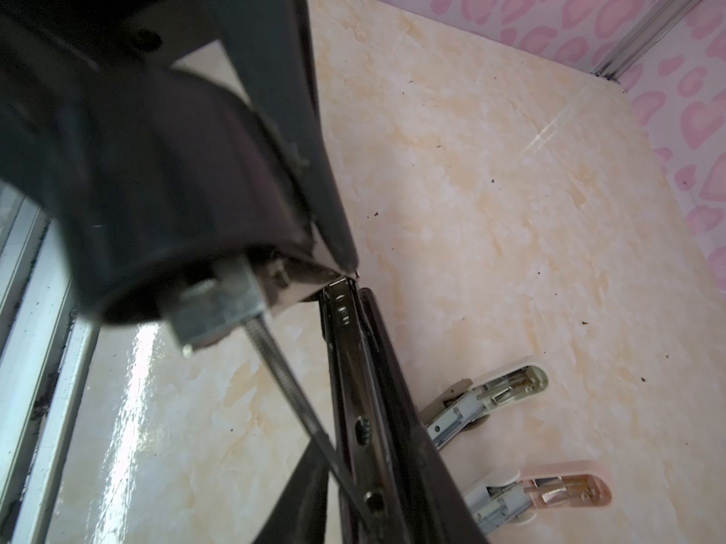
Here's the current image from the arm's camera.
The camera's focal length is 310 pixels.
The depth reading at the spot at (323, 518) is 8.0 cm.
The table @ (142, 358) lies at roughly 20.3 cm from the camera.
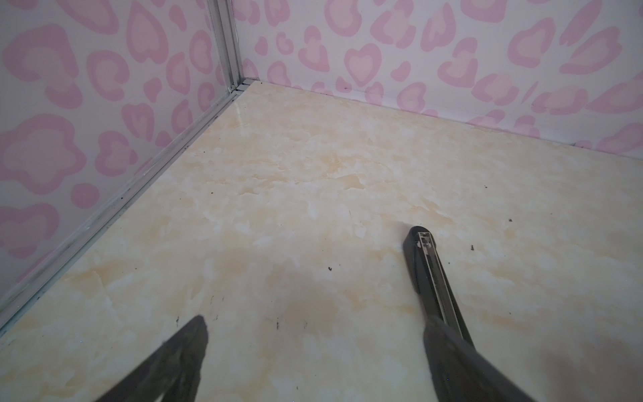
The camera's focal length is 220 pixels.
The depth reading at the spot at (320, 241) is 27.1 cm.
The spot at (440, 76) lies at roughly 43.0 cm from the camera.
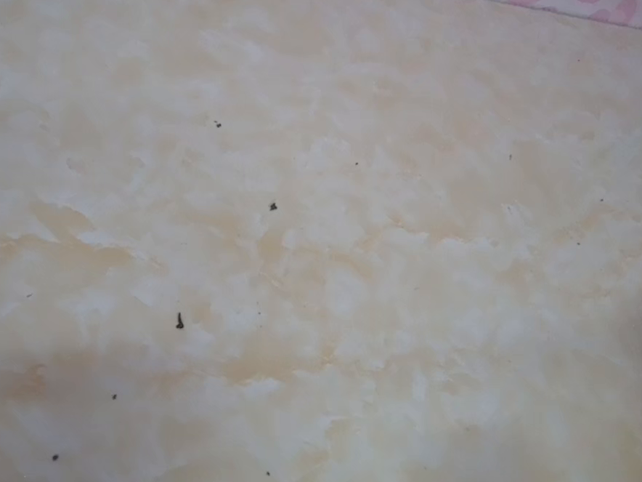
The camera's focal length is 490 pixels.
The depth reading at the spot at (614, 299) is 32.3 cm.
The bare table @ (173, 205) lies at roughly 23.5 cm from the camera.
